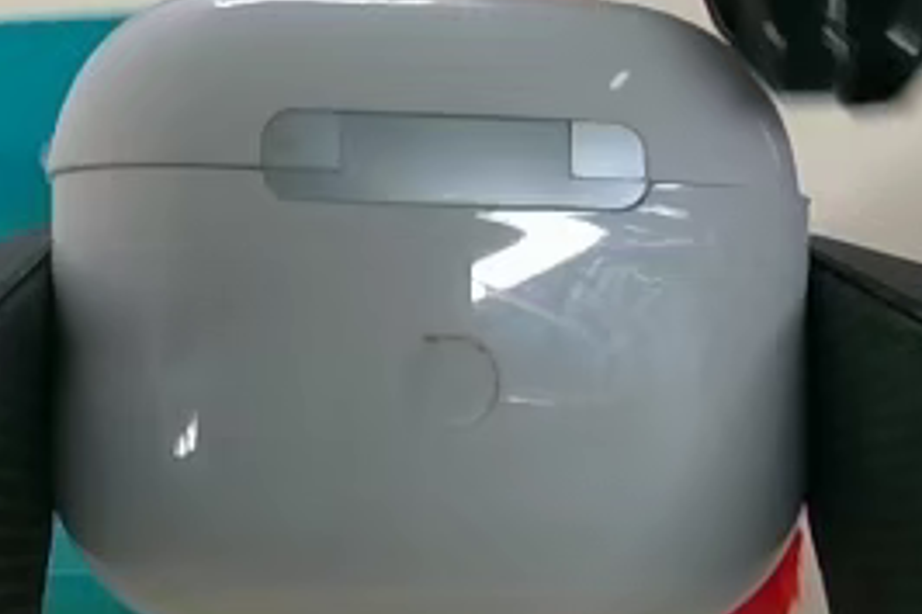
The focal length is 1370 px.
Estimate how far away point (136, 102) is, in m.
0.089
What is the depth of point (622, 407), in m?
0.088
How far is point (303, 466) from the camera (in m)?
0.088
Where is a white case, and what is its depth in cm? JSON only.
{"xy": [428, 275], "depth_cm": 8.8}
